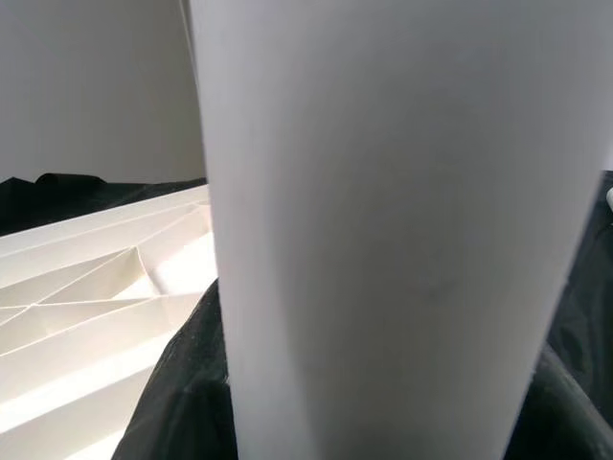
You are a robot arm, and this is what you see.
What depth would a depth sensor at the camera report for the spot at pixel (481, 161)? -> 4.4 cm
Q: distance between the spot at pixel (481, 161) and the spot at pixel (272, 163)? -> 2.5 cm
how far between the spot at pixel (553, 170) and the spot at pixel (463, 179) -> 1.2 cm
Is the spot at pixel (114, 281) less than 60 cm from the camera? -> Yes
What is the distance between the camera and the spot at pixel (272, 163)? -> 4.8 cm
